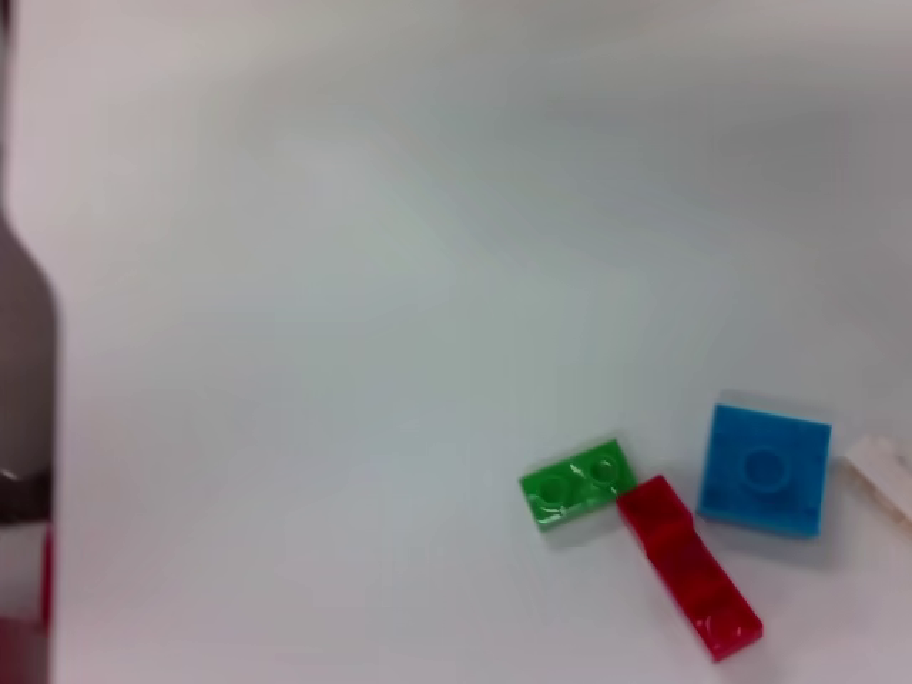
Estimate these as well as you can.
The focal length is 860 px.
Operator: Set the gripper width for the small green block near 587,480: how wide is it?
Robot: ~0.6in.
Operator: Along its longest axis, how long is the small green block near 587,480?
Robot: ~1.2in.
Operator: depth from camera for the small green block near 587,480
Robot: ~9.8in.
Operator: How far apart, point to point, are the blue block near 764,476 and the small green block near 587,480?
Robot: ~1.9in.
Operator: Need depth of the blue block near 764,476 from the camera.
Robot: ~9.4in.
